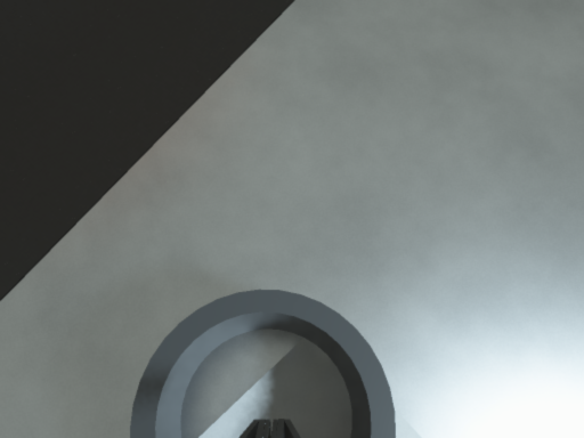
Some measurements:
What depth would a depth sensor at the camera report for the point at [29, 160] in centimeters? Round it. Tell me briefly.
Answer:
Depth: 113 centimetres.
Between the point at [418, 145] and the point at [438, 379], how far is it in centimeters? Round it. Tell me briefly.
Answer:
12 centimetres or so.
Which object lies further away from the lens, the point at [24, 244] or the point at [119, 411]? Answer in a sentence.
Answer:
The more distant is the point at [24, 244].
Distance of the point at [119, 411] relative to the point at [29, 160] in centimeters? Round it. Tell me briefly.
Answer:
Close to 107 centimetres.
